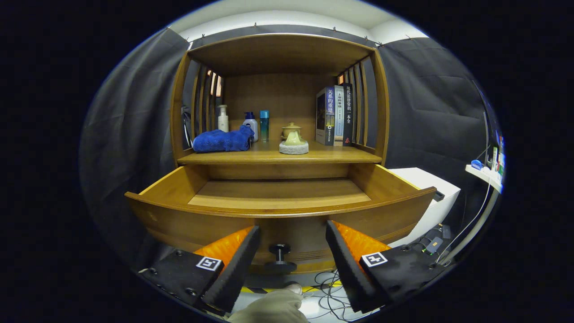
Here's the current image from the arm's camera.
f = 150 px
camera-to-white pump bottle at column 223, row 118 distance: 52.0 centimetres.
farthest of the crumpled blue towel at column 223, row 140 and the spot at column 201, row 233: The crumpled blue towel at column 223, row 140.
camera-nearest of the spot at column 347, row 236 and the spot at column 289, row 146: The spot at column 347, row 236.
larger camera distance the squat glazed lidded pot at column 293, row 133 or the slim teal bottle at column 264, row 126: The slim teal bottle.
depth reading for the spot at column 199, row 147: 35.3 centimetres.
